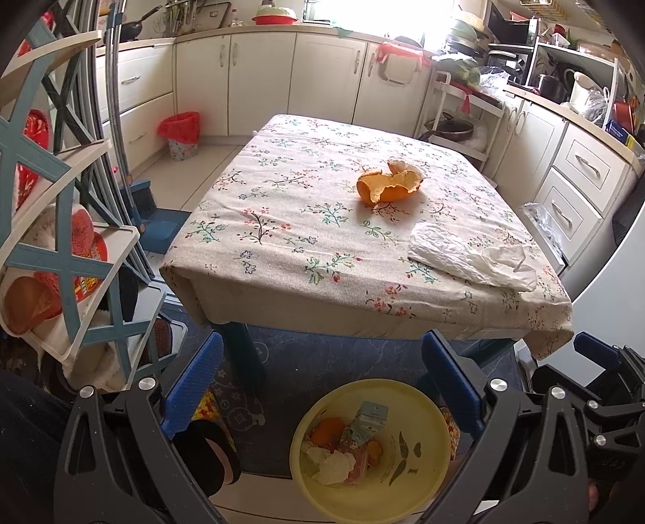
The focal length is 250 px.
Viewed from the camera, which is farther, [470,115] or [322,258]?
[470,115]

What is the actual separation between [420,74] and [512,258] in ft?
4.237

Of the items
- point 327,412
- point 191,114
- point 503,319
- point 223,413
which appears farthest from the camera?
point 191,114

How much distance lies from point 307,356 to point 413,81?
136.6 centimetres

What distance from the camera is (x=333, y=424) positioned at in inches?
16.41

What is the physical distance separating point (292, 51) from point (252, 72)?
0.254m

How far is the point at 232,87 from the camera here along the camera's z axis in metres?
1.093

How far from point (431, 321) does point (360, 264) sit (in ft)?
0.263

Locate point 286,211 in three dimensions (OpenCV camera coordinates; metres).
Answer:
(-0.036, -0.052, 0.251)

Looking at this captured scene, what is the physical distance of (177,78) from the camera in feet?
3.275

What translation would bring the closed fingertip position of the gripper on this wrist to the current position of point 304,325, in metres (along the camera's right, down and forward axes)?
(-0.015, 0.022, 0.090)

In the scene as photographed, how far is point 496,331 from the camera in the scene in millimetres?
218

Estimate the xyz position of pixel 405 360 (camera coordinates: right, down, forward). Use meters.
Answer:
(0.224, 0.258, 0.592)

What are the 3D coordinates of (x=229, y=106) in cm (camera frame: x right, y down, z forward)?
(-53.9, -91.7, 117.9)

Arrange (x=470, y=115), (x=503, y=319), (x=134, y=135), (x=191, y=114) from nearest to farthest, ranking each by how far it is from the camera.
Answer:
(x=503, y=319)
(x=134, y=135)
(x=470, y=115)
(x=191, y=114)

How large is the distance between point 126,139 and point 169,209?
0.509 metres

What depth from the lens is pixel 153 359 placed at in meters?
0.391

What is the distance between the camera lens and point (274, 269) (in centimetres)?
19.2

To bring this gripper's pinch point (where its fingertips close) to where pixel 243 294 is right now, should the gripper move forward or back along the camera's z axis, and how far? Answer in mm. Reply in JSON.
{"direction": "forward", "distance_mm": 66}

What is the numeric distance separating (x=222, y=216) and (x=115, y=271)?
0.719 ft

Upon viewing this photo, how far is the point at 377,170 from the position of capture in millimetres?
286

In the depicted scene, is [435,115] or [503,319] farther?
[435,115]

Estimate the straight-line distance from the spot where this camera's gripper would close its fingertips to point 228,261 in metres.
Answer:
0.101

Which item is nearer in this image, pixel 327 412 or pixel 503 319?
pixel 503 319

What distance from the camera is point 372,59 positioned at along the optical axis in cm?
94.2

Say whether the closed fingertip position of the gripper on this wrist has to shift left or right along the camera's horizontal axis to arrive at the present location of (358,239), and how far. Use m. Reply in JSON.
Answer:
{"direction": "right", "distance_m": 0.036}

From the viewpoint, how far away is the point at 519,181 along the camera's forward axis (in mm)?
797
